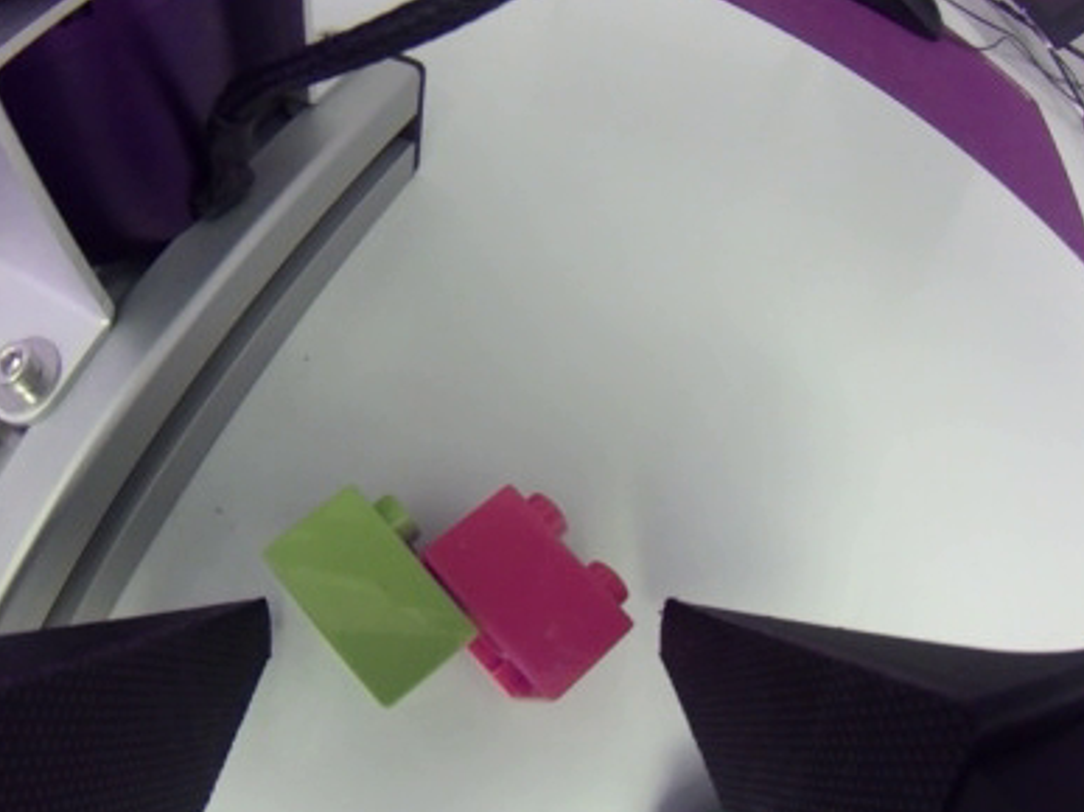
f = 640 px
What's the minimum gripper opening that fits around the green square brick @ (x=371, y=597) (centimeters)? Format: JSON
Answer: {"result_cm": 1.8}
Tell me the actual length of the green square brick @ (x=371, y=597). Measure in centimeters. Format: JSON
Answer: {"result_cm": 3.0}
